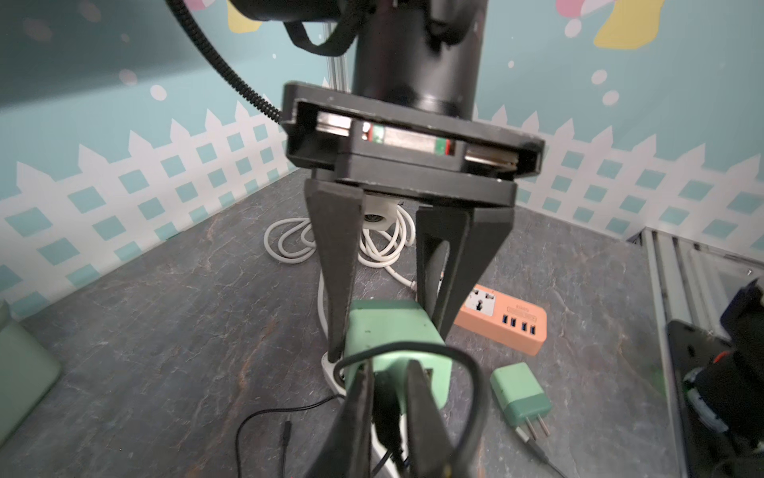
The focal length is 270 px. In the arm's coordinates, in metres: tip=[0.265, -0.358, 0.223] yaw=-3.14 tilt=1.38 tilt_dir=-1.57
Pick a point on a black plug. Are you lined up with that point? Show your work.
Black plug: pixel (386, 397)
Spot straight below the gripper: (385, 383)
Gap right in the picture: about 0.001 m
Gap up in the picture: about -0.007 m
Picture right, in the arm's axes = (cos(yaw), sin(yaw)) = (cos(-3.14), sin(-3.14)) = (-1.000, -0.002)
Picture up, in the arm's axes = (-sin(yaw), cos(yaw)) = (0.002, -1.000)
Move = gap right * picture right + gap up * picture up = 0.001 * (-1.000, -0.002) + (-0.007) * (0.002, -1.000) = (-0.001, 0.007) m
New position = tip + move = (0.265, -0.358) + (-0.001, 0.007) = (0.264, -0.351) m
Length of the move = sqrt((-0.001)^2 + 0.007^2) = 0.007 m
Lined up (within 0.02 m)? 0.007 < 0.02, so yes
